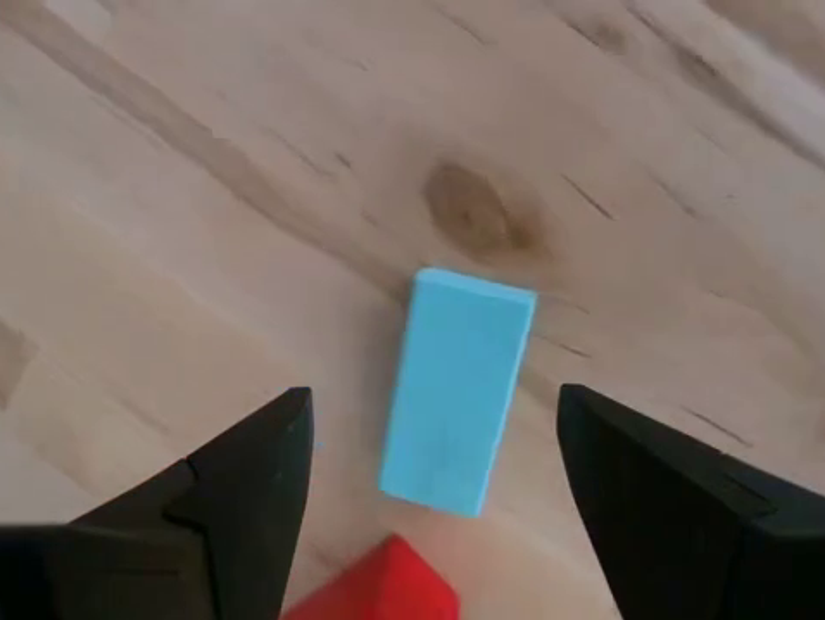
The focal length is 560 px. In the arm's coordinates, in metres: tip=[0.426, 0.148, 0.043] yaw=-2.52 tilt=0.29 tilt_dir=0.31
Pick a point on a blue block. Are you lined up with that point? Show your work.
Blue block: at (468, 328)
Going straight down, the gripper lands at: (467, 353)
Error right in the image ≈ 0.000 m
Error up in the image ≈ 0.006 m
Image right, in the arm's axes = (cos(yaw), sin(yaw)) = (cos(-2.52), sin(-2.52)) = (-0.813, -0.582)
Image up, in the arm's axes = (-sin(yaw), cos(yaw)) = (0.582, -0.813)
Move = error right × image right + error up × image up = 0.000 × (-0.813, -0.582) + 0.006 × (0.582, -0.813) = (0.003, -0.005) m
Target = tip + move = (0.426, 0.148) + (0.003, -0.005) = (0.429, 0.143) m
Length of the move = √(0.003² + (-0.005)²) = 0.006 m
Lined up (within 0.02 m)? 0.006 < 0.02, so yes
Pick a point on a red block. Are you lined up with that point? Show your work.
Red block: at (387, 589)
Going straight down, the gripper lands at: (467, 353)
Error right in the image ≈ -0.017 m
Error up in the image ≈ -0.065 m
Image right, in the arm's axes = (cos(yaw), sin(yaw)) = (cos(-2.52), sin(-2.52)) = (-0.813, -0.582)
Image up, in the arm's axes = (-sin(yaw), cos(yaw)) = (0.582, -0.813)
Move = error right × image right + error up × image up = -0.017 × (-0.813, -0.582) + (-0.065) × (0.582, -0.813) = (-0.024, 0.063) m
Target = tip + move = (0.426, 0.148) + (-0.024, 0.063) = (0.402, 0.211) m
Length of the move = √((-0.024)² + 0.063²) = 0.067 m
Lined up (within 0.02 m)? 0.067 ≥ 0.02, so no
